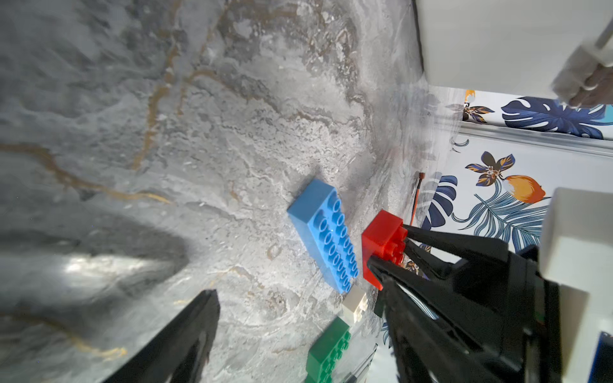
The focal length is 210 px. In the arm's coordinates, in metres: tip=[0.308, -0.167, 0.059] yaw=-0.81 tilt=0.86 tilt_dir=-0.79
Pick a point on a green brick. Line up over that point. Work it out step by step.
Green brick: pixel (330, 345)
Going straight down, the gripper lands at: (240, 250)
Gap right in the image ≈ 0.089 m
Gap up in the image ≈ -0.192 m
Image right, in the arm's axes = (cos(yaw), sin(yaw)) = (cos(-0.81), sin(-0.81)) = (0.689, -0.724)
Image up, in the arm's axes = (-sin(yaw), cos(yaw)) = (0.724, 0.689)
Move = gap right * image right + gap up * image up = 0.089 * (0.689, -0.724) + (-0.192) * (0.724, 0.689) = (-0.078, -0.197) m
Target = tip + move = (0.308, -0.167) + (-0.078, -0.197) = (0.230, -0.364) m
Distance to move = sqrt((-0.078)^2 + (-0.197)^2) = 0.212 m
Lined up before moving (within 0.02 m)? 0.212 >= 0.02, so no
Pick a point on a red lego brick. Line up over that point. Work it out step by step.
Red lego brick: pixel (384, 236)
Going straight down, the gripper lands at: (240, 250)
Gap right in the image ≈ 0.120 m
Gap up in the image ≈ -0.042 m (measured parallel to the ground, though from here the point appears above the landing spot)
Image right, in the arm's axes = (cos(yaw), sin(yaw)) = (cos(-0.81), sin(-0.81)) = (0.689, -0.724)
Image up, in the arm's axes = (-sin(yaw), cos(yaw)) = (0.724, 0.689)
Move = gap right * image right + gap up * image up = 0.120 * (0.689, -0.724) + (-0.042) * (0.724, 0.689) = (0.052, -0.116) m
Target = tip + move = (0.308, -0.167) + (0.052, -0.116) = (0.360, -0.283) m
Distance to move = sqrt(0.052^2 + (-0.116)^2) = 0.127 m
Lined up before moving (within 0.02 m)? 0.127 >= 0.02, so no
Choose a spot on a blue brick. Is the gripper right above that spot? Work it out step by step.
Blue brick: pixel (318, 218)
Going straight down, the gripper lands at: (240, 250)
Gap right in the image ≈ 0.045 m
Gap up in the image ≈ 0.007 m
Image right, in the arm's axes = (cos(yaw), sin(yaw)) = (cos(-0.81), sin(-0.81)) = (0.689, -0.724)
Image up, in the arm's axes = (-sin(yaw), cos(yaw)) = (0.724, 0.689)
Move = gap right * image right + gap up * image up = 0.045 * (0.689, -0.724) + 0.007 * (0.724, 0.689) = (0.036, -0.028) m
Target = tip + move = (0.308, -0.167) + (0.036, -0.028) = (0.344, -0.195) m
Distance to move = sqrt(0.036^2 + (-0.028)^2) = 0.046 m
Lined up (within 0.02 m)? 0.046 >= 0.02, so no
